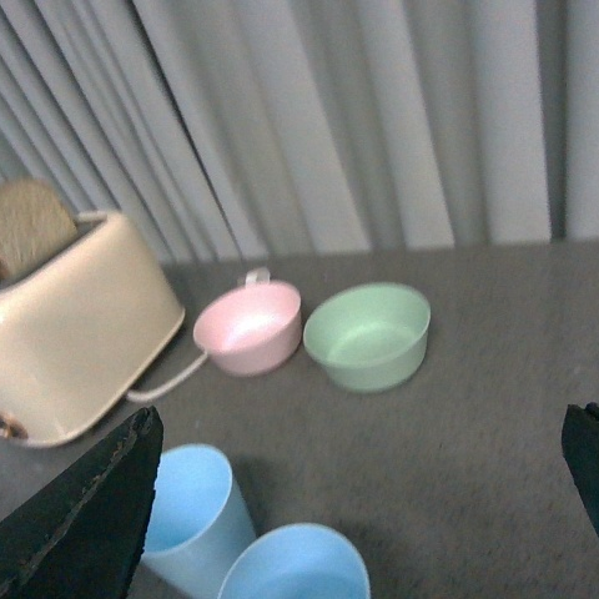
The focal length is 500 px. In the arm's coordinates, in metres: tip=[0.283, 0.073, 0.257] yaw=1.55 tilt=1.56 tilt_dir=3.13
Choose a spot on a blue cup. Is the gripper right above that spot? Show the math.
Blue cup: at (300, 560)
Where the gripper would land: below the picture
Error right in the picture ~ -0.065 m
Error up in the picture ~ 0.087 m
Picture right, in the arm's axes = (cos(yaw), sin(yaw)) = (cos(1.55), sin(1.55)) = (0.021, 1.000)
Picture up, in the arm's axes = (-sin(yaw), cos(yaw)) = (-1.000, 0.021)
Move = error right * picture right + error up * picture up = -0.065 * (0.021, 1.000) + 0.087 * (-1.000, 0.021) = (-0.088, -0.063) m
New position = tip + move = (0.283, 0.073) + (-0.088, -0.063) = (0.195, 0.010) m
Length of the move = sqrt((-0.088)**2 + (-0.063)**2) = 0.108 m
Lined up (within 0.02 m)? 0.108 >= 0.02, so no
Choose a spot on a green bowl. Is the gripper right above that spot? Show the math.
Green bowl: at (366, 333)
Where the gripper would land: below the picture
Error right in the picture ~ -0.013 m
Error up in the picture ~ 0.349 m
Picture right, in the arm's axes = (cos(yaw), sin(yaw)) = (cos(1.55), sin(1.55)) = (0.021, 1.000)
Picture up, in the arm's axes = (-sin(yaw), cos(yaw)) = (-1.000, 0.021)
Move = error right * picture right + error up * picture up = -0.013 * (0.021, 1.000) + 0.349 * (-1.000, 0.021) = (-0.349, -0.006) m
New position = tip + move = (0.283, 0.073) + (-0.349, -0.006) = (-0.066, 0.067) m
Length of the move = sqrt((-0.349)**2 + (-0.006)**2) = 0.349 m
Lined up (within 0.02 m)? 0.349 >= 0.02, so no
